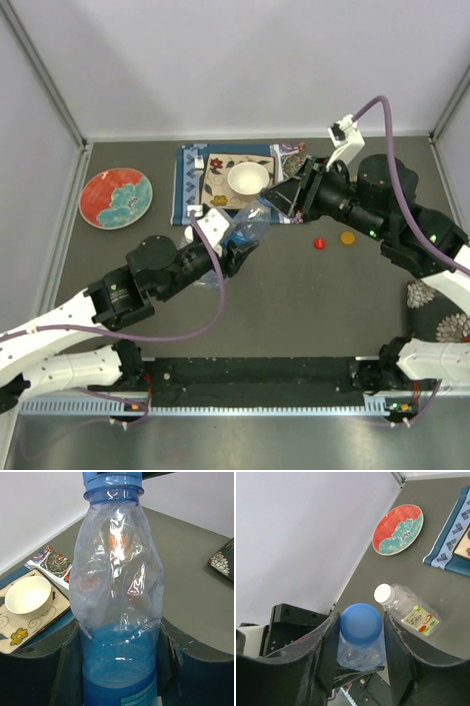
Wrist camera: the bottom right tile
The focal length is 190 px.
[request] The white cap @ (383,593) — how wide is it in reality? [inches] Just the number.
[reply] 1.6
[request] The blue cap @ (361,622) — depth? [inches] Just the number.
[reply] 5.5
